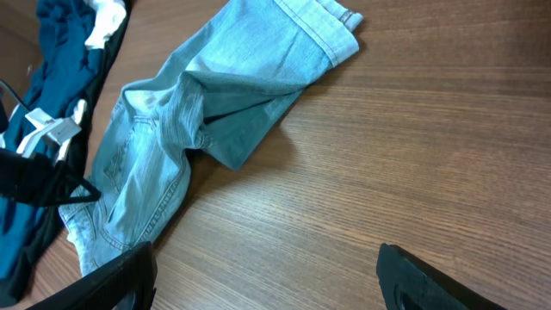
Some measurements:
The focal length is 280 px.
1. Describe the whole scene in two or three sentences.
A wood-grain surface fills most of the view, and its right side is largely clear. A crumpled light blue denim item stretches from the top middle down to the lower left, with dark blue and black fabric beyond it at the left edge. Two black gripper fingers show at the bottom, and a black and white mechanical part reaches in from the left by the denim.
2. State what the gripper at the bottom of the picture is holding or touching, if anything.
The gripper at the bottom doesn't appear to be holding anything.
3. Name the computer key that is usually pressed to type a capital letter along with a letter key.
The Shift key
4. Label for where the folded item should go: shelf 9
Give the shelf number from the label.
The label says shelf 9.
5. Guess how far the point seen at (172, 129) is from the lens. Measure in millimetres.
287 millimetres
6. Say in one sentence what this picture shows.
A piece of light blue denim lies crumpled on a brown wood-grain surface, with dark fabric and a black and white device at the left edge.
